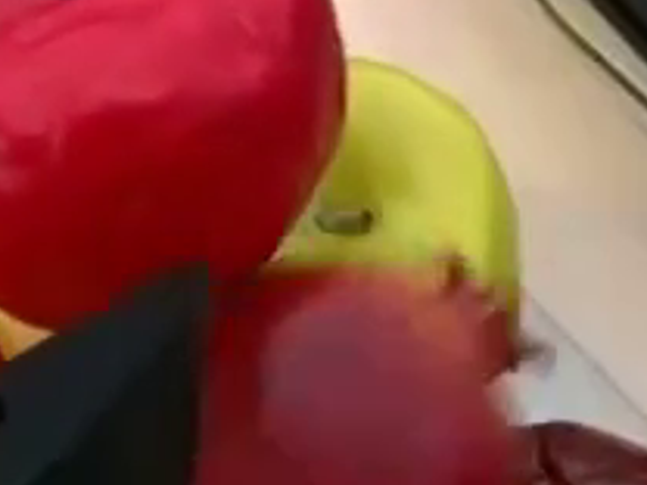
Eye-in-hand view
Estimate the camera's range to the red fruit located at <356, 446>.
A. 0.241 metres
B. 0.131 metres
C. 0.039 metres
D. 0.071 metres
B.
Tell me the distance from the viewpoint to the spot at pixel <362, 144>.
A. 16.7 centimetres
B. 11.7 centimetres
A.
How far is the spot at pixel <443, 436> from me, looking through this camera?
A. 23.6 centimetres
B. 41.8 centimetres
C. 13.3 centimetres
C.
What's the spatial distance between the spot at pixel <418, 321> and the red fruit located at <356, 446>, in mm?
19 millimetres
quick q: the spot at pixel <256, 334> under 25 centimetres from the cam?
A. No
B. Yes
B.
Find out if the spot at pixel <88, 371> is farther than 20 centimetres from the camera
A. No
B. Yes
A.
